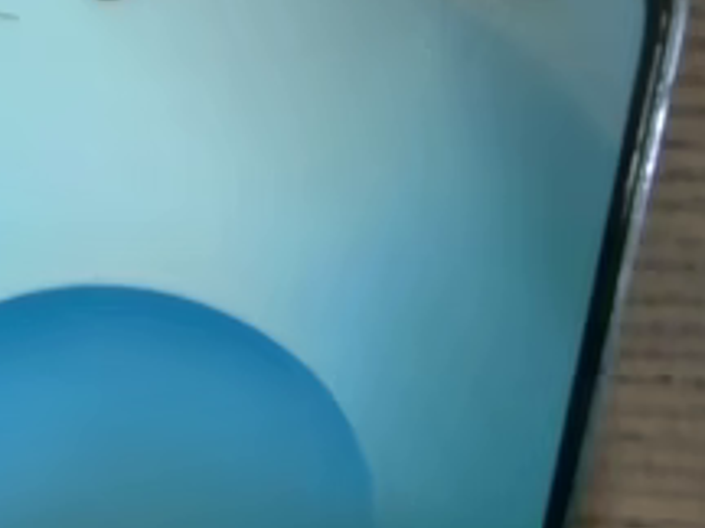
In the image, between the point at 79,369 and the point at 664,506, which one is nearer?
the point at 79,369

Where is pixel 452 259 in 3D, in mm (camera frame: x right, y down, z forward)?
(7, 0, 79)

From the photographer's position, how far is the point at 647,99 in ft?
0.26

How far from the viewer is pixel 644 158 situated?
0.271 feet

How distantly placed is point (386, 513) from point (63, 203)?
0.116ft

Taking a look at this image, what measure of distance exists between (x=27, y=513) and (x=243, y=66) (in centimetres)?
3.7

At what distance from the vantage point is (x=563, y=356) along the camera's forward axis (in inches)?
3.31

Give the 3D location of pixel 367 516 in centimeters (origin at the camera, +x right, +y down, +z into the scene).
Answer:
(0.1, 2.0, 8.4)

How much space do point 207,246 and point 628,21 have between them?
31 mm

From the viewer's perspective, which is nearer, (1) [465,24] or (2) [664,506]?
(1) [465,24]

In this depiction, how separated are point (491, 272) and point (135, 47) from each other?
3.0 cm

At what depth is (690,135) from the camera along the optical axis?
8.7 cm

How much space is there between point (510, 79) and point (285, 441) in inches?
1.18

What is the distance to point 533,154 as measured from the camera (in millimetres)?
78

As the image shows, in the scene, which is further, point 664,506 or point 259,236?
point 664,506

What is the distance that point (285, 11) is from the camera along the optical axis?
71 mm

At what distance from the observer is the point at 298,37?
0.234 feet

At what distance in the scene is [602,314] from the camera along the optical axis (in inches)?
3.32

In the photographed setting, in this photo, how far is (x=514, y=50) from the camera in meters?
0.07

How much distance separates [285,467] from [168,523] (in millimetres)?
10

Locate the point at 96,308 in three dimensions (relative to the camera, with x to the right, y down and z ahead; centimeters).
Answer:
(-1.8, 0.3, 7.4)
